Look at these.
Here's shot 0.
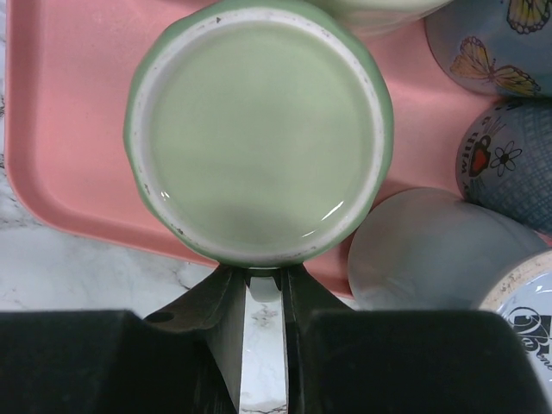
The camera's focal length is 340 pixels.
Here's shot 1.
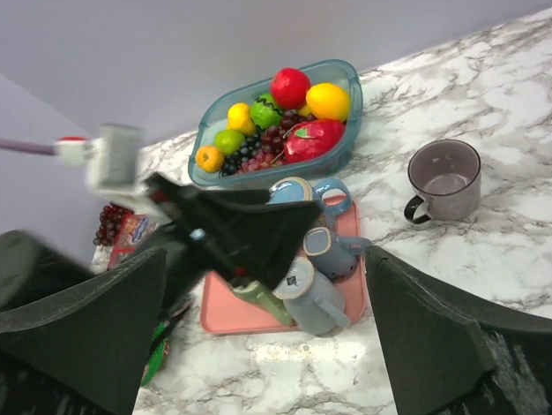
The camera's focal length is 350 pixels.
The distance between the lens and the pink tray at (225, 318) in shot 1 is 61.4 centimetres.
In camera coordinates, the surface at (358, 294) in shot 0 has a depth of 17.9 centimetres.
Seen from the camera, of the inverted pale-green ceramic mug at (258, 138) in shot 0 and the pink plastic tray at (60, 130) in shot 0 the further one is the pink plastic tray.
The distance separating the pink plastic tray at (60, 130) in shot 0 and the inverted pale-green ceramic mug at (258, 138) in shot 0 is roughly 13.7 centimetres.
